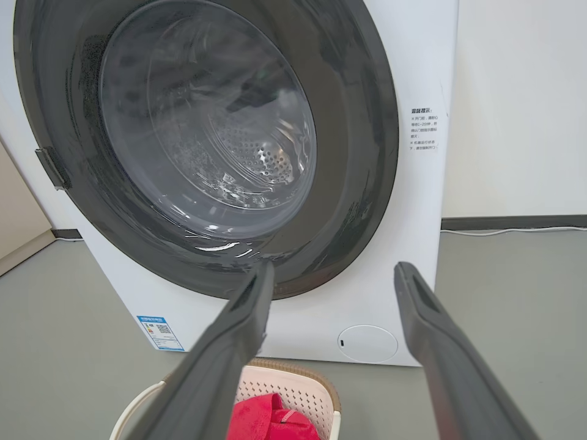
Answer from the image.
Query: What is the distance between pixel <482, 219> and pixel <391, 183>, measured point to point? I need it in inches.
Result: Roughly 33.6in.
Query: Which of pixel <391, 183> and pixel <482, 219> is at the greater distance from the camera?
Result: Pixel <482, 219>.
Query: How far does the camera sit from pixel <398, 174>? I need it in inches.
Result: Roughly 14.7in.
